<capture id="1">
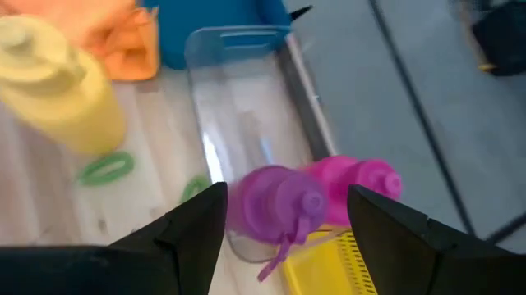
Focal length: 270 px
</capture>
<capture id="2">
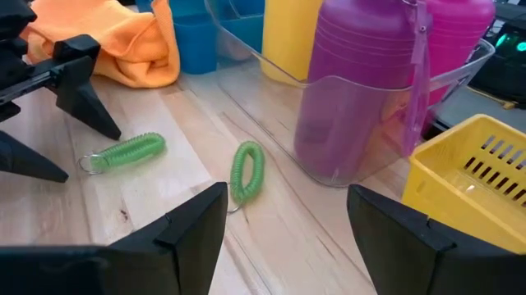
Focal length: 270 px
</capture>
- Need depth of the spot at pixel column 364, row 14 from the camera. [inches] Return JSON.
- {"estimate_in": 6.1}
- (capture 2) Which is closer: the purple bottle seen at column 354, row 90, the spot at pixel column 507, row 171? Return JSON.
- {"estimate": "purple bottle seen at column 354, row 90"}
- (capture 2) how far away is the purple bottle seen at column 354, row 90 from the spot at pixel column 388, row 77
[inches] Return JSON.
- {"estimate_in": 1.1}
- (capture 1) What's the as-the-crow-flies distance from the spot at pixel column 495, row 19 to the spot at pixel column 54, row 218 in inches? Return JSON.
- {"estimate_in": 114.8}
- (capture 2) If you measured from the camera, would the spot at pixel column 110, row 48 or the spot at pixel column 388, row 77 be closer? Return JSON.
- {"estimate": "spot at pixel column 388, row 77"}
